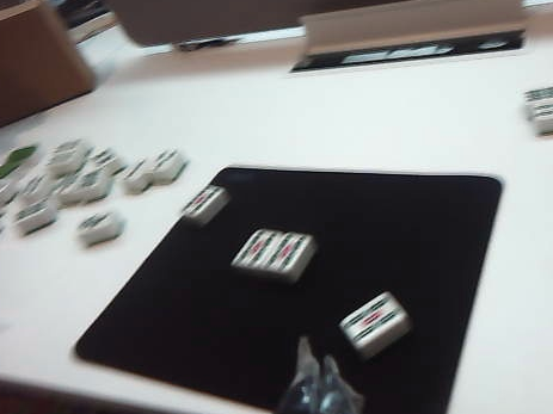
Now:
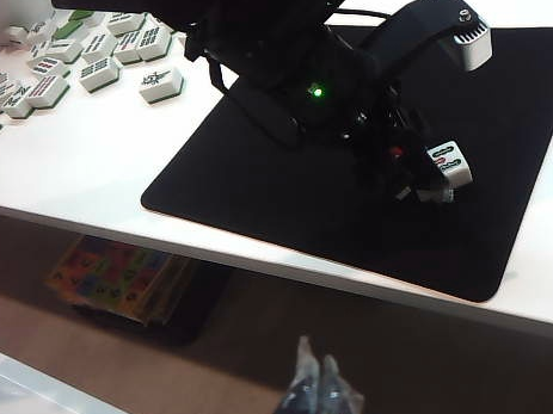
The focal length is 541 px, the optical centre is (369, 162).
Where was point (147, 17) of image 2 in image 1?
[89, 158]
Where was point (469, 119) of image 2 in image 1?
[405, 261]
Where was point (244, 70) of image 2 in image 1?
moved
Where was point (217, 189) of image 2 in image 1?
[156, 338]
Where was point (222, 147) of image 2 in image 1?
[163, 293]
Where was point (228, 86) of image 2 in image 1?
[170, 227]
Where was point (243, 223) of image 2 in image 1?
[182, 376]
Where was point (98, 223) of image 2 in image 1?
[25, 380]
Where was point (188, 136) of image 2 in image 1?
[126, 281]
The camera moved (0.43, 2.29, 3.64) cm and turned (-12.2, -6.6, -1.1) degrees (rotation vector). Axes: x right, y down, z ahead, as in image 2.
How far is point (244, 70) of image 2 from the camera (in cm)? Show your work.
Match in image 1: it moved, so can't triangulate
Estimated depth: about 30.4 cm
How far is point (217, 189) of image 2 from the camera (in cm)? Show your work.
Match in image 1: (156, 338)
Lens distortion: small
With the camera's turn undone = (156, 338) rotated by (12.2, 6.6, 1.1) degrees = (231, 210)
Disparity in y = 210 - 189 = 21 px
Pixels from centre = 210 - 162 = 48 px
Depth = (focal length * move down - pixels from centre * move ahead) / disparity = (541 * 2.29 - 48 * 3.64) / 21 = (1238.89 - 174.72) / 21 = 1064.17 / 21 = 50.7 cm
